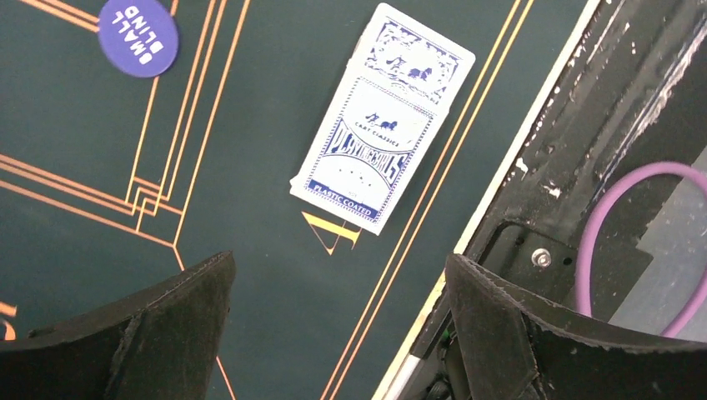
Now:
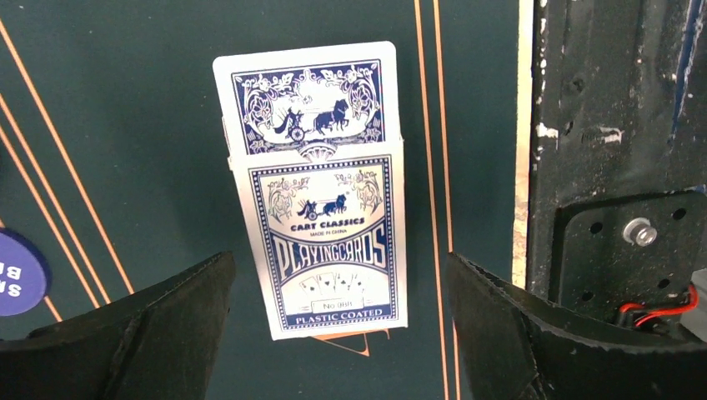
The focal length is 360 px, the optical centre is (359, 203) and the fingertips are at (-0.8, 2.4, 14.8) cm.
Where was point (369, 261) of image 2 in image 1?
[384, 174]
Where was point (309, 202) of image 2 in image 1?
[376, 114]
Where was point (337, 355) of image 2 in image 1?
[311, 241]
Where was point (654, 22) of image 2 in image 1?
[604, 139]
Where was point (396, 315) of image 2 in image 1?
[377, 222]
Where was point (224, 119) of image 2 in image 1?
[362, 36]
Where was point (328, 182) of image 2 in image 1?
[394, 108]
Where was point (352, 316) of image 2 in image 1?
[350, 205]
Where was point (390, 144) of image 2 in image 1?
[440, 109]
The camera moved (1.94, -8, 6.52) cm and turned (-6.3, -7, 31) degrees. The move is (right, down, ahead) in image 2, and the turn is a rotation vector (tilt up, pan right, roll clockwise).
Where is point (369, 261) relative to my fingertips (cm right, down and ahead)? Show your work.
Same point in image 1: (384, 174)
Lens distortion: small
Corrected for the turn = (384, 174) rotated by (6.3, 7, -31) degrees = (398, 114)
Shift in y = 114 - 261 = -147 px
Pixels from centre = 114 - 203 = -89 px
Depth = (focal length * move down - pixels from centre * move ahead) / shift = (360 * (-8) - (-89) * 6.52) / (-147) = (-2880 - (-580.28)) / (-147) = -2299.72 / (-147) = 15.6 cm
Right of the camera = (x - centre x) * depth / focal length = (369 - 359) * 15.6 / 360 = 0.4 cm
Down from the camera = (y - centre y) * depth / focal length = (261 - 203) * 15.6 / 360 = 2.5 cm
Offset = (right, down, depth) - fingertips = (0.4, 2.5, 15.6) - (-0.8, 2.4, 14.8) = (1.2, 0.1, 0.8) cm
Would the fingertips close on that exact spot? yes
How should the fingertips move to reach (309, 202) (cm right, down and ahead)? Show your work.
Same point in image 1: (376, 114)
Lens distortion: small
Corrected for the turn = (376, 114) rotated by (6.3, 7, -31) degrees = (358, 64)
Shift in y = 64 - 202 = -138 px
Pixels from centre = 64 - 203 = -139 px
Depth = (focal length * move down - pixels from centre * move ahead) / shift = (360 * (-8) - (-139) * 6.52) / (-138) = (-2880 - (-906.28)) / (-138) = -1973.72 / (-138) = 14.3 cm
Right of the camera = (x - centre x) * depth / focal length = (309 - 359) * 14.3 / 360 = -2.0 cm
Down from the camera = (y - centre y) * depth / focal length = (202 - 203) * 14.3 / 360 = 0.0 cm
Offset = (right, down, depth) - fingertips = (-2.0, 0.0, 14.3) - (-0.8, 2.4, 14.8) = (-1.2, -2.4, -0.5) cm
Would the fingertips close on that exact spot? no
